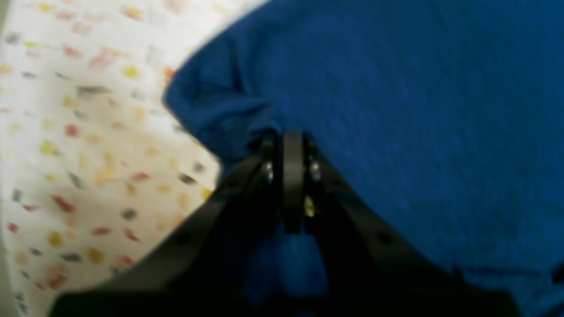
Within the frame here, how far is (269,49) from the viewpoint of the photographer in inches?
5.88

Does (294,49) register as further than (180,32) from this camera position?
No

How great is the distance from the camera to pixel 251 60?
149 mm

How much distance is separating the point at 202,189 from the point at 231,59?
87mm

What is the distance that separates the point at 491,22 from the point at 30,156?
13.33 inches

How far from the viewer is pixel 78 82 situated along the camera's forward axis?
18.9cm

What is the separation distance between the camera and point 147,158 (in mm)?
175

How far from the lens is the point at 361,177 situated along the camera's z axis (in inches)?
5.36

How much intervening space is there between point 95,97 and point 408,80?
0.743 ft

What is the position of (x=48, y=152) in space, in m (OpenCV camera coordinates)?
(-0.190, -0.006, 0.188)

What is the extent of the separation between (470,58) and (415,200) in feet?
0.296

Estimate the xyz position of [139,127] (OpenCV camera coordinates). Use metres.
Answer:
(-0.110, -0.025, 0.178)

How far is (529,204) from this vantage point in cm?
12.9

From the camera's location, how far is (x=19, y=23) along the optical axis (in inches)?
7.78

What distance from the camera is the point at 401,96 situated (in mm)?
137

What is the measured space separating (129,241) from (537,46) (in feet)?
0.949

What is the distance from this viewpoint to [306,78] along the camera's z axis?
0.146 m

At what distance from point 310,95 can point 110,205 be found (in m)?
0.168

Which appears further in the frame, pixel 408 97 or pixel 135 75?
pixel 135 75

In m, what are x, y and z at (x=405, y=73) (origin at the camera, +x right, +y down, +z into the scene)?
(0.071, -0.052, 0.143)

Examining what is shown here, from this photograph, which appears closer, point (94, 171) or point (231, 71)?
point (231, 71)
